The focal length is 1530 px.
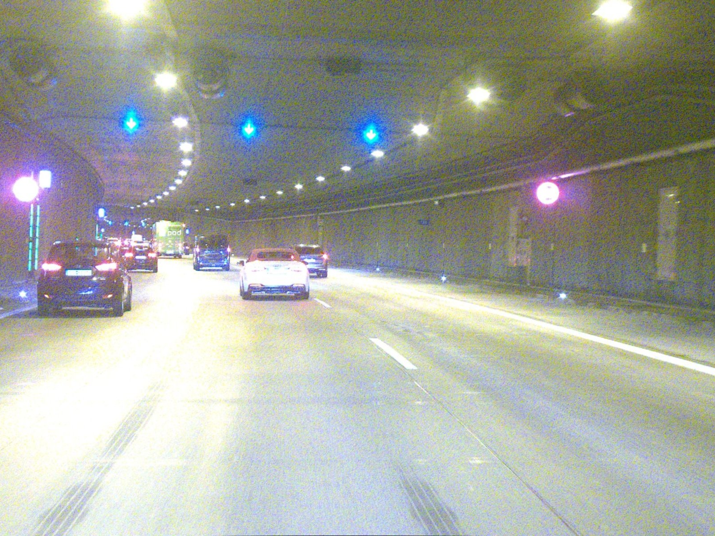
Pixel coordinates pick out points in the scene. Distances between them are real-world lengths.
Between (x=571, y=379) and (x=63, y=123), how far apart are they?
32.2 metres

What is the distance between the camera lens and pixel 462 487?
31.5 feet

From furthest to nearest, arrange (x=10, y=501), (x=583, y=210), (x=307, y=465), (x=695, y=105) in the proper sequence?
(x=583, y=210) → (x=695, y=105) → (x=307, y=465) → (x=10, y=501)

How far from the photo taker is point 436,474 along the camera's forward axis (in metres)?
10.2

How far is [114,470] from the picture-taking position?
10.2 metres

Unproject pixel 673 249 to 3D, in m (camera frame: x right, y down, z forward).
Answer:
(7.21, -0.42, 35.01)

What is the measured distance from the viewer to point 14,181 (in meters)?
41.7

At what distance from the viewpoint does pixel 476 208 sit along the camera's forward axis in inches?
2477

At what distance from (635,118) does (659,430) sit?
2528 centimetres

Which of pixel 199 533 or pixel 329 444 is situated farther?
pixel 329 444

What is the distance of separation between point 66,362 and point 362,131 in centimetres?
2865

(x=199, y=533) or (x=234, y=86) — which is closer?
(x=199, y=533)

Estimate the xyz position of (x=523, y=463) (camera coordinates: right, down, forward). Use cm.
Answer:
(117, 136, 1079)

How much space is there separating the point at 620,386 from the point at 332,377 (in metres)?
3.25

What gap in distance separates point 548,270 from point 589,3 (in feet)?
91.7

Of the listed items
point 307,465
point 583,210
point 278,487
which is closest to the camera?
point 278,487

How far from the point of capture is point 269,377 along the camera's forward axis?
682 inches

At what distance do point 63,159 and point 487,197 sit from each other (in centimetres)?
1696

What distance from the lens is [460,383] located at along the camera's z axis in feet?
55.3

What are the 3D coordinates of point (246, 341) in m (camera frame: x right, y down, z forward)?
(-1.72, 1.14, 23.67)

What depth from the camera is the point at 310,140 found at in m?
51.6

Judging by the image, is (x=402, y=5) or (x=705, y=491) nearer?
(x=705, y=491)

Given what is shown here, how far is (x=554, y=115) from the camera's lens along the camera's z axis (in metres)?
42.0
